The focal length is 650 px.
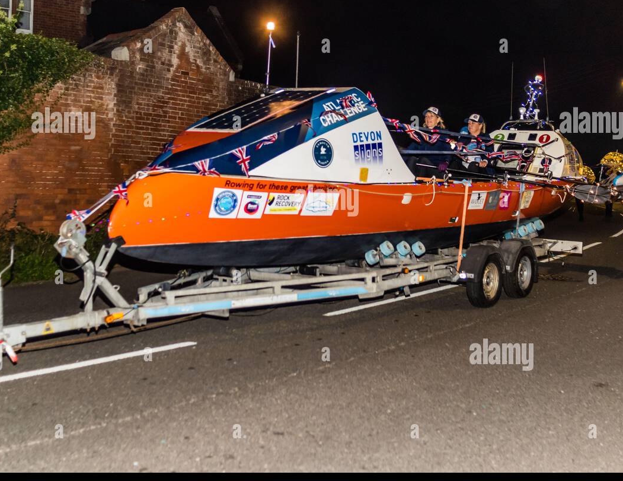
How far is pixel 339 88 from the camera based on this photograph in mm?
7825

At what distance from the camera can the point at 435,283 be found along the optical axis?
405 inches

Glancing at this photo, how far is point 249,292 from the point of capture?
6.68 meters

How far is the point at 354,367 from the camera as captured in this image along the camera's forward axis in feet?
19.3

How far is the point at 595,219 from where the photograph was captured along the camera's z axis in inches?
948

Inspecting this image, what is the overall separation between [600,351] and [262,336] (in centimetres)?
348

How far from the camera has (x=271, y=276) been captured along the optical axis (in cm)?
731

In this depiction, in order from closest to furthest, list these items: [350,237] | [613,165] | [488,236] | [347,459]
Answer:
[347,459], [350,237], [488,236], [613,165]

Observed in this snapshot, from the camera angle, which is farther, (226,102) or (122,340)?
(226,102)

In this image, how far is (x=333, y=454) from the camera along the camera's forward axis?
13.2 ft

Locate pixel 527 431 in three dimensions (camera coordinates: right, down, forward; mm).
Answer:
(1498, 1321, 4480)

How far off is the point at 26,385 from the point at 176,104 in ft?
29.9

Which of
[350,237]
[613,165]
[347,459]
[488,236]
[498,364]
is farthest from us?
[613,165]

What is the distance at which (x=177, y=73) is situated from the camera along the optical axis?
13.4 m

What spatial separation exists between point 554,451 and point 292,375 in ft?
7.43

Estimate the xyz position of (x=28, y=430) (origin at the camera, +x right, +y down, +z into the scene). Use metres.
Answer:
(-1.87, 1.26, 4.35)

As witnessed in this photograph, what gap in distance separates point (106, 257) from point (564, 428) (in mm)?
3999

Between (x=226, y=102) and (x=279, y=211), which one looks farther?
(x=226, y=102)

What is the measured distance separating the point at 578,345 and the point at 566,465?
311 centimetres

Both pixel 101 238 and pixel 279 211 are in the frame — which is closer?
pixel 279 211

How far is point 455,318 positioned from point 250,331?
256 cm

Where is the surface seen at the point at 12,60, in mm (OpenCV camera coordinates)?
(-4917, -2969, 10737)

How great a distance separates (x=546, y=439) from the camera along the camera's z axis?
4.36 metres
